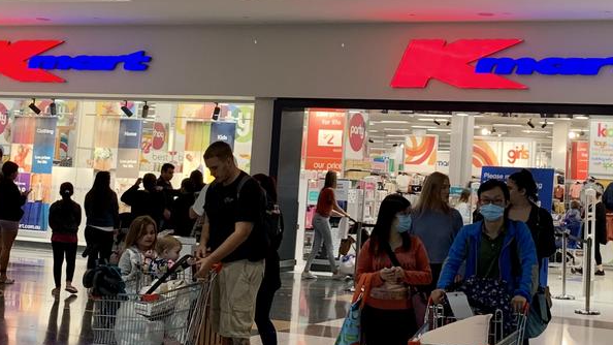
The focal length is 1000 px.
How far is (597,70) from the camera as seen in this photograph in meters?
12.2

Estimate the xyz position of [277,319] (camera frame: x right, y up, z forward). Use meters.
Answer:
(-0.30, -1.48, 10.07)

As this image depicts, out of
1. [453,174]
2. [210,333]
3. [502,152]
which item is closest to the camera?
[210,333]

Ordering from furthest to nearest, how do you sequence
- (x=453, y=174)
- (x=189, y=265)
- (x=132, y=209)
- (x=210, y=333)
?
(x=453, y=174) > (x=132, y=209) > (x=210, y=333) > (x=189, y=265)

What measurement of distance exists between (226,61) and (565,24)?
15.6ft

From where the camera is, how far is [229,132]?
53.4ft

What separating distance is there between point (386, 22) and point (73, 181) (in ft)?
24.4

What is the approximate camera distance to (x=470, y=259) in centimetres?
516

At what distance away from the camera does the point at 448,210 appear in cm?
713

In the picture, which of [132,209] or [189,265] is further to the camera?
[132,209]

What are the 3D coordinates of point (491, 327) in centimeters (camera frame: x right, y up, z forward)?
(92, -77, 498)

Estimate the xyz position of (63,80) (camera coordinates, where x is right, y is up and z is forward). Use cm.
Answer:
(-375, 143, 1544)

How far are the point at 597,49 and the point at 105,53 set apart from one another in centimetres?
723

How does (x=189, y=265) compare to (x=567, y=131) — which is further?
(x=567, y=131)

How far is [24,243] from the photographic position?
18.1m

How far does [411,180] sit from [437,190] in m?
10.3

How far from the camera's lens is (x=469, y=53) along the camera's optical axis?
42.0ft

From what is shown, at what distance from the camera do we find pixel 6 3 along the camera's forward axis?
13.8 meters

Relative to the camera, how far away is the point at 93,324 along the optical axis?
4953 millimetres

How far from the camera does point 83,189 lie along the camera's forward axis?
17965mm

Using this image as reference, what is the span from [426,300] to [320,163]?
1015 cm

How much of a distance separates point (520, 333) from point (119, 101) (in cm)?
1266

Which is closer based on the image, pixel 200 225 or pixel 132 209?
pixel 200 225
